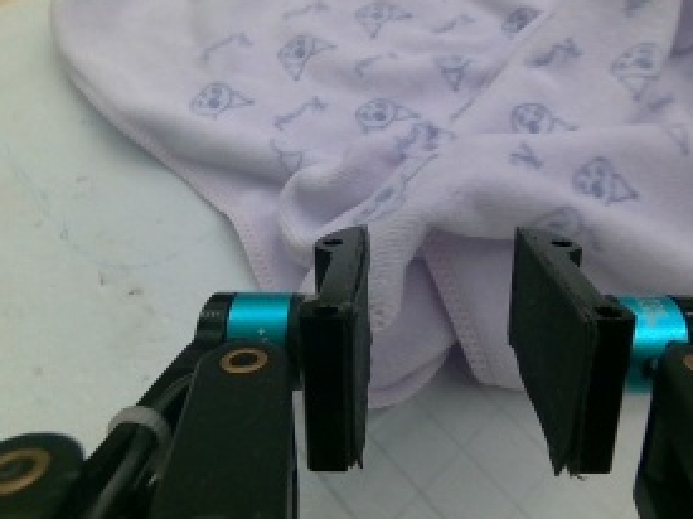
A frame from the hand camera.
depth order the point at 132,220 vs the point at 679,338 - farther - The point at 132,220
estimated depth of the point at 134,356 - 20.1 cm
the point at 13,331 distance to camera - 20.8 cm
